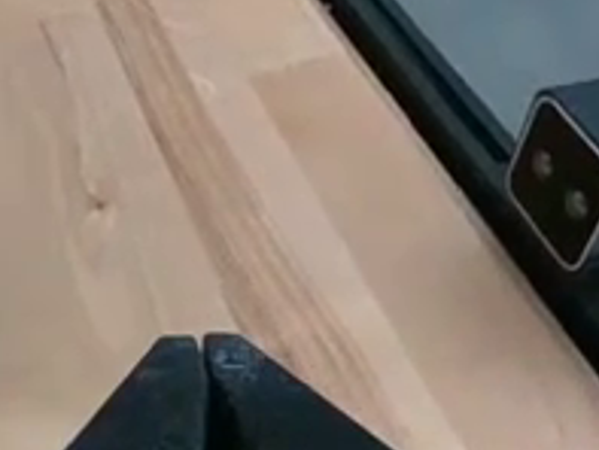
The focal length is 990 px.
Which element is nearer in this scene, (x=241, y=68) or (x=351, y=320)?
(x=351, y=320)

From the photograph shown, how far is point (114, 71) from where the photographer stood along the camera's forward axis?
1.389 feet

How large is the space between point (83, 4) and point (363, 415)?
0.250 meters

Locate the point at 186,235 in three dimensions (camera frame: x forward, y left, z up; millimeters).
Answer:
(357, 42, -4)

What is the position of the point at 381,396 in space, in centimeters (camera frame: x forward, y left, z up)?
(31.6, -2.3, -5.3)

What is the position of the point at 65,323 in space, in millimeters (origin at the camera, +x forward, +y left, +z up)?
(326, 80, -34)

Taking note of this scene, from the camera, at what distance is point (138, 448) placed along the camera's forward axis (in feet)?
0.246

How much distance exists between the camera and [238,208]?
0.368 m

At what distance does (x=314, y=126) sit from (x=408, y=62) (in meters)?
0.052

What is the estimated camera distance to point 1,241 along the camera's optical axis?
35.1 cm

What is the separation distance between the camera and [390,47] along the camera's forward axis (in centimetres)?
43.2

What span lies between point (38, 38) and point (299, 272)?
0.180 meters

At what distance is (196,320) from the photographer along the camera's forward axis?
331 millimetres

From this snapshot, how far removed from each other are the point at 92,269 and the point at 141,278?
0.018 m

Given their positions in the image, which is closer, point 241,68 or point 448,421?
point 448,421

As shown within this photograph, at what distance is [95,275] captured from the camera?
342 millimetres

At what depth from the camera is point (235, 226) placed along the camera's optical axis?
36.2 centimetres

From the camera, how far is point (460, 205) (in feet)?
1.232

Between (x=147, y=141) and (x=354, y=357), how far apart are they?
127 millimetres

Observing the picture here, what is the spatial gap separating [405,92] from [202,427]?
1.133ft
